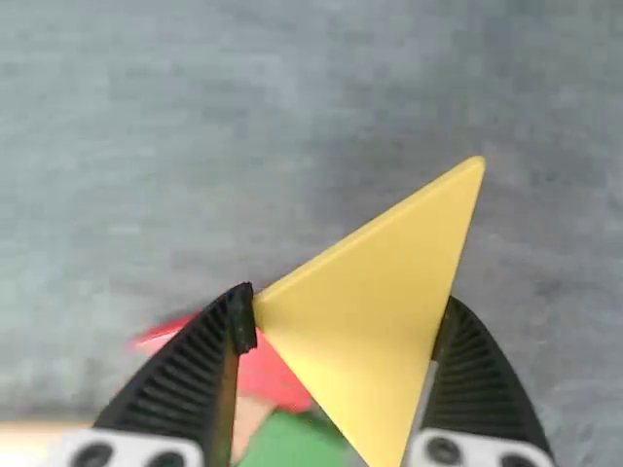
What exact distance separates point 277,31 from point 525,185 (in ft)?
0.312

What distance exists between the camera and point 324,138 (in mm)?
147

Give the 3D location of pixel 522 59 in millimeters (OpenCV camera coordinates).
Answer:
(63, -55, 139)

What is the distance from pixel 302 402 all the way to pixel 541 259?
0.338 ft

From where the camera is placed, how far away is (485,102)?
14.2cm

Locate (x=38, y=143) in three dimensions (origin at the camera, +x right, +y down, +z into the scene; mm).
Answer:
(-97, -31, 151)

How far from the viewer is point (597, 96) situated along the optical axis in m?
0.141

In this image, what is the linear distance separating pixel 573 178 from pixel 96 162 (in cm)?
16.2

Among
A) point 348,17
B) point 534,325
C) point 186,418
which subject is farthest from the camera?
point 534,325

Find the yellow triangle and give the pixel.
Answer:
(389, 322)

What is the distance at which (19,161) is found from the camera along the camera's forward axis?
0.501ft

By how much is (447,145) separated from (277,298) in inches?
3.04

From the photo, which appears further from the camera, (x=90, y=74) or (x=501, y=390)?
(x=90, y=74)

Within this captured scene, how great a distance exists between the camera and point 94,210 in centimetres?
15.6

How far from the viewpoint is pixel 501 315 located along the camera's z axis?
0.161m

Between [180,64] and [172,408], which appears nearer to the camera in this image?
[172,408]

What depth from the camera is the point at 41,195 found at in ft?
0.511

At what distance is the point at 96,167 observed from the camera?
0.500 ft
